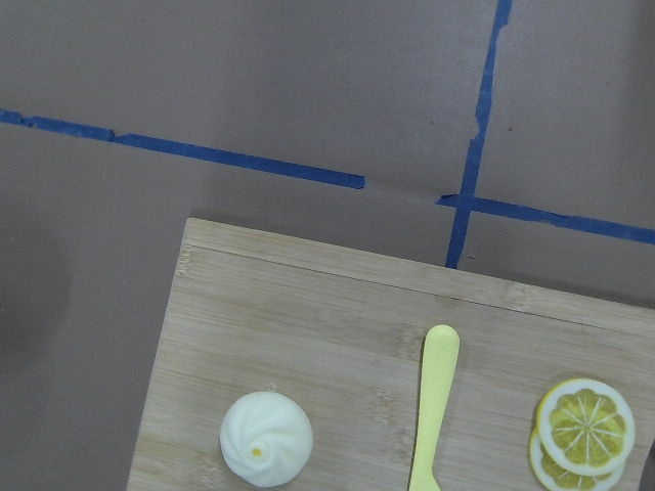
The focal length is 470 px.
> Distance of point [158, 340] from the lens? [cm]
34.6
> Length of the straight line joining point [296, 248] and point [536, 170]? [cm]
17.7
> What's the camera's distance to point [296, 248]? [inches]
12.9
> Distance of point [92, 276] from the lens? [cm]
35.4
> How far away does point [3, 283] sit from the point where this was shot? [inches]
14.2
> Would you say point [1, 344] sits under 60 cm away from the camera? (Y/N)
Y
